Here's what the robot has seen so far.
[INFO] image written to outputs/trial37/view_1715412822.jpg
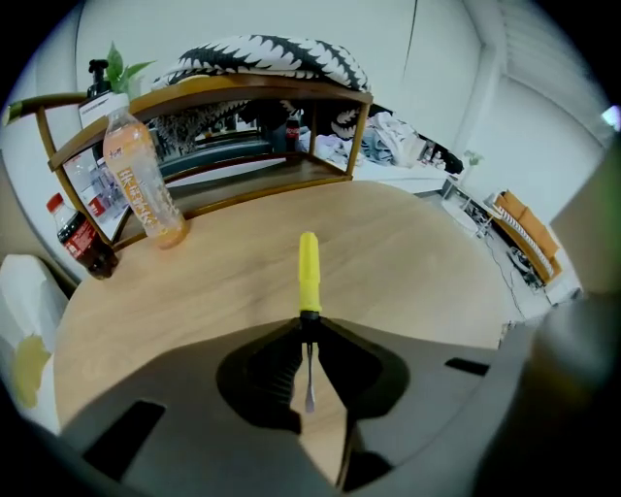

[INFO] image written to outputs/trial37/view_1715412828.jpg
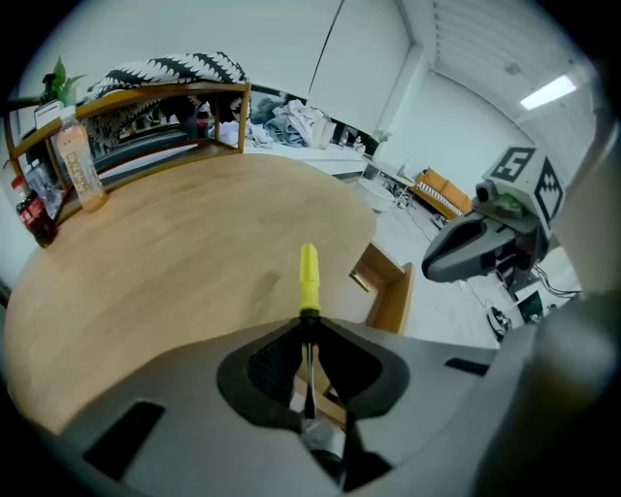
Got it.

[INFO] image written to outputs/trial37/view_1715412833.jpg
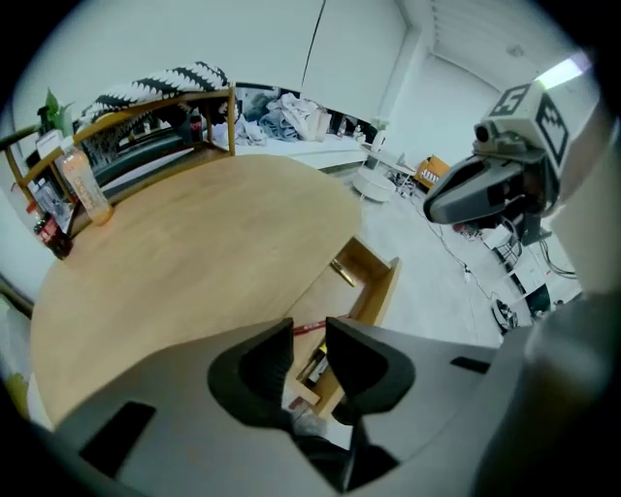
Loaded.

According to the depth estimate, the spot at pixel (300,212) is 32 centimetres from the camera.
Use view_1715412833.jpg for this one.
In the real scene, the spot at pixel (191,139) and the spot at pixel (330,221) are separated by 87 centimetres, point to point.
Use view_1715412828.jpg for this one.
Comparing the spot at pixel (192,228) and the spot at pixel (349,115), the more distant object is the spot at pixel (349,115).
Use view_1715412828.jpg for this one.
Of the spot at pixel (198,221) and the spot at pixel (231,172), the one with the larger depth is the spot at pixel (231,172).
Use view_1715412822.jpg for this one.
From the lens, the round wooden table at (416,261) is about 22 centimetres away.
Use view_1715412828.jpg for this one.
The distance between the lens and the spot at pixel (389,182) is 215 centimetres.
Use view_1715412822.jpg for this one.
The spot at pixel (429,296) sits 17 centimetres from the camera.
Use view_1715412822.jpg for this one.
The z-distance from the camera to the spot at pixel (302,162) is 51 centimetres.
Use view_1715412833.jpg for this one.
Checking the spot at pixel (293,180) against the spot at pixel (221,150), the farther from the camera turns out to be the spot at pixel (221,150).
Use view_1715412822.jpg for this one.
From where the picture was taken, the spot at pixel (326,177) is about 42 centimetres away.
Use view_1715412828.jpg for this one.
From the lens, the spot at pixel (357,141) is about 178 centimetres away.
